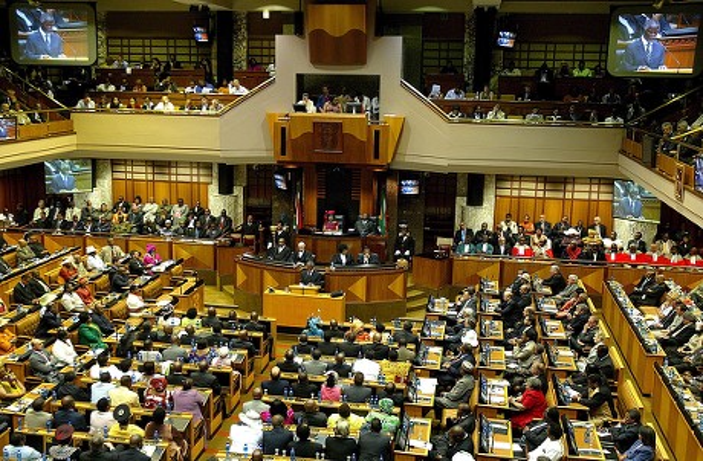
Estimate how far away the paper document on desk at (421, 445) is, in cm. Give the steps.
Endpoints: (408, 444), (432, 446)
Physical size ≈ 30.6 cm
Size in the image = √((432 - 408)² + (446 - 444)²) = 24 px
Focal length ≈ 780 px
Distance = focal length · physical size / size in the image = 780 · 30.6 / 24 = 994.5 cm
